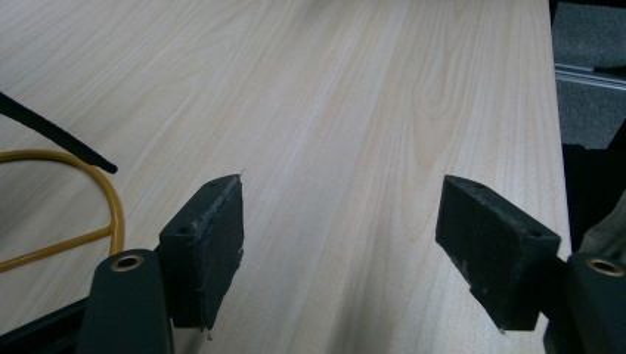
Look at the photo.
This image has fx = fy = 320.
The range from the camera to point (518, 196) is 15.9 centimetres.
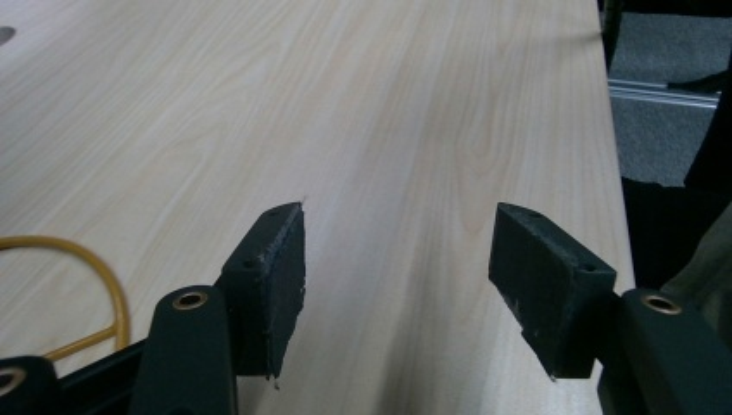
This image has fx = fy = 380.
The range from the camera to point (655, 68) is 124.0 centimetres.
